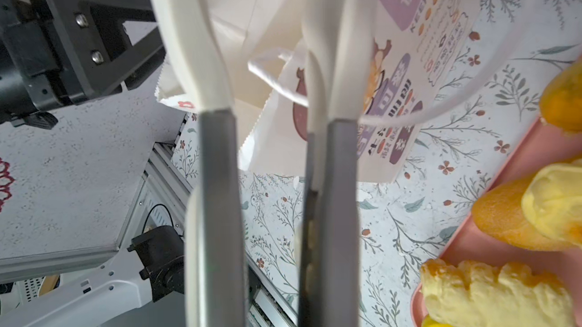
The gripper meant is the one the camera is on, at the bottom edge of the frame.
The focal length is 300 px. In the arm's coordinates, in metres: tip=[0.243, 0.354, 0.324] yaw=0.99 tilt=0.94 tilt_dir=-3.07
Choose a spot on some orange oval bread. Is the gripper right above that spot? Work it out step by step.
Orange oval bread: pixel (499, 211)
Going straight down, the gripper lands at: (448, 243)
Gap right in the picture ≈ 0.050 m
Gap up in the picture ≈ 0.030 m
Picture right, in the arm's axes = (cos(yaw), sin(yaw)) = (cos(0.99), sin(0.99)) = (0.549, 0.836)
Picture up, in the arm's axes = (-sin(yaw), cos(yaw)) = (-0.836, 0.549)
Move = gap right × picture right + gap up × picture up = 0.050 × (0.549, 0.836) + 0.030 × (-0.836, 0.549) = (0.002, 0.058) m
Target = tip + move = (0.243, 0.354) + (0.002, 0.058) = (0.245, 0.412) m
Distance to move = √(0.002² + 0.058²) = 0.058 m
Lined up (within 0.02 m)? 0.058 ≥ 0.02, so no
